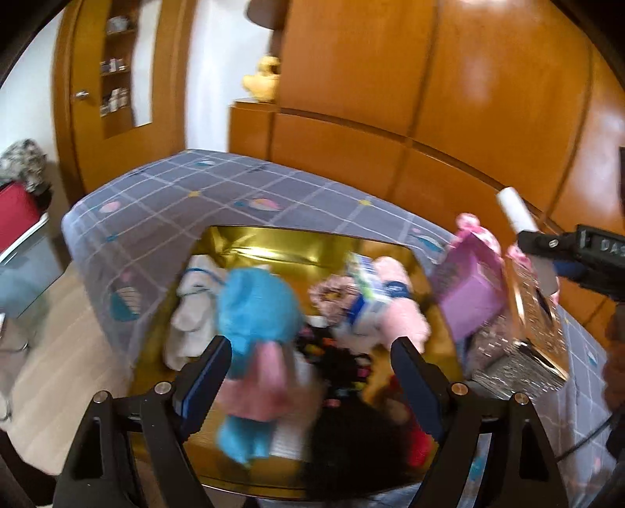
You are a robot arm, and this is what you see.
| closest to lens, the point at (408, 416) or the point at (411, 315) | the point at (408, 416) |
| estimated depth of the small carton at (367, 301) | 21.2cm |
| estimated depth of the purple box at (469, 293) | 20.9cm |
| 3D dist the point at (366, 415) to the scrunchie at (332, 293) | 12.5cm |
